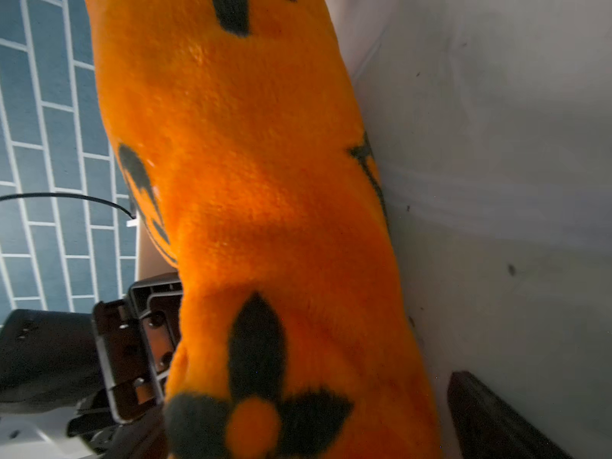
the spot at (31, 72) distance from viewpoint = 436 mm
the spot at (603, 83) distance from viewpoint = 63 mm
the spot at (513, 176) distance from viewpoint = 80 mm
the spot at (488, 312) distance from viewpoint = 84 mm
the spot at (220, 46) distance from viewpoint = 76 mm
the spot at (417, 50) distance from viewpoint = 120 mm
